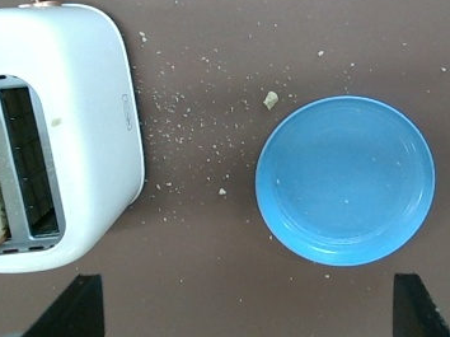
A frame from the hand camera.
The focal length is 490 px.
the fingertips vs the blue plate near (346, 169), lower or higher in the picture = lower
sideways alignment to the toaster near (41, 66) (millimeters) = 177 left
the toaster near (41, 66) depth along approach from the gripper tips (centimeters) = 22
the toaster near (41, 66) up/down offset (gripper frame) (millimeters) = 68 up
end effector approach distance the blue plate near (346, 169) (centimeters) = 39
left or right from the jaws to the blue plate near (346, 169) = right
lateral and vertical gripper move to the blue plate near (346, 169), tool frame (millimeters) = 83 right, 53 down
